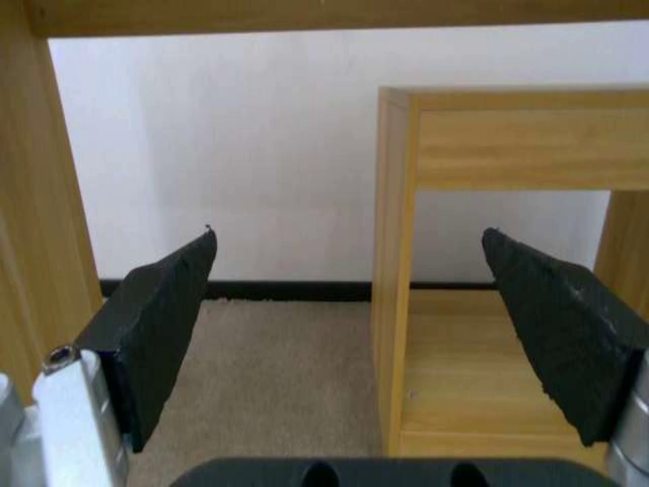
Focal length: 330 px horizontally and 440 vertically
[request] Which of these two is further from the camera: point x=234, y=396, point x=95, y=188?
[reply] point x=95, y=188
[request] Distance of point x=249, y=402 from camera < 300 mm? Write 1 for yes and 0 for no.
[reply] 0
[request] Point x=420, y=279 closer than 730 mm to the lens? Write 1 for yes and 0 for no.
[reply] 0
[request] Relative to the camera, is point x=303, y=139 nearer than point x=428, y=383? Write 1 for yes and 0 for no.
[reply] 0
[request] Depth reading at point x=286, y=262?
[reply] approximately 982 mm
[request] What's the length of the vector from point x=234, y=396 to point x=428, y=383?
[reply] approximately 408 mm
